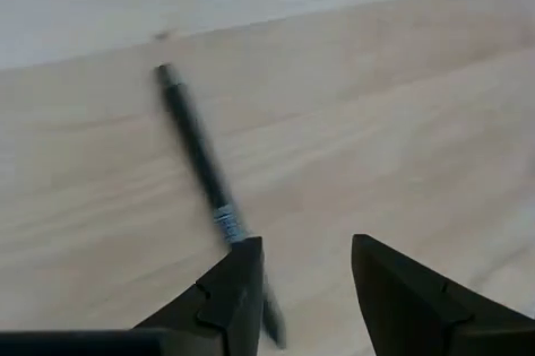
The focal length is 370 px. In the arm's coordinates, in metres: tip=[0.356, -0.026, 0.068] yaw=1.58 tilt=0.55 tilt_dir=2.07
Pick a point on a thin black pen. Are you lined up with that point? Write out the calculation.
Thin black pen: at (203, 165)
Where the gripper would land: (220, 210)
Gap right in the image ~ -0.008 m
Gap up in the image ~ 0.021 m
Image right, in the arm's axes = (cos(yaw), sin(yaw)) = (cos(1.58), sin(1.58)) = (-0.009, 1.000)
Image up, in the arm's axes = (-sin(yaw), cos(yaw)) = (-1.000, -0.009)
Move = gap right * image right + gap up * image up = -0.008 * (-0.009, 1.000) + 0.021 * (-1.000, -0.009) = (-0.021, -0.008) m
New position = tip + move = (0.356, -0.026) + (-0.021, -0.008) = (0.335, -0.034) m
Length of the move = sqrt((-0.021)**2 + (-0.008)**2) = 0.022 m
Lined up (within 0.02 m)? 0.022 >= 0.02, so no
